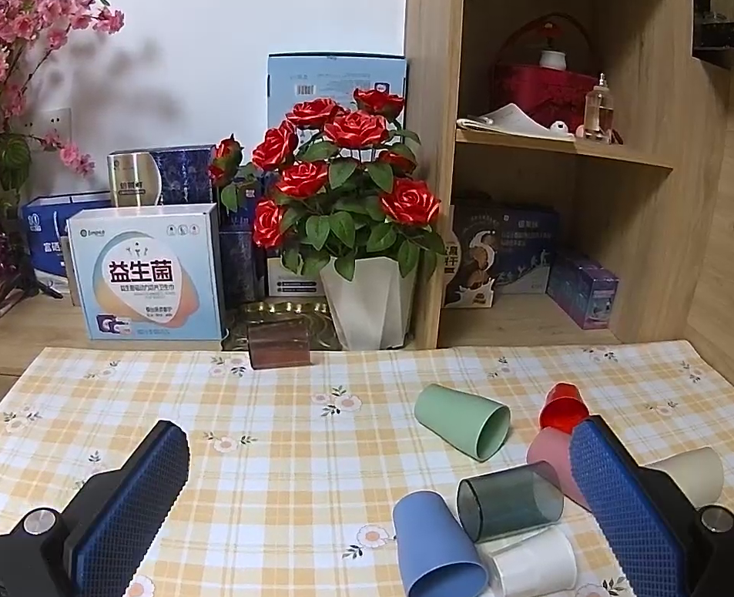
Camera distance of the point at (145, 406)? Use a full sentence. The camera's distance to the point at (145, 406) comes out to 60.1 centimeters.
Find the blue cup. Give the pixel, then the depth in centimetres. (438, 552), 34.2 centimeters
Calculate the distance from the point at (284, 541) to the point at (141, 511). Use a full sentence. The point at (141, 511) lies at a distance from the point at (284, 541) of about 39.2 centimeters.
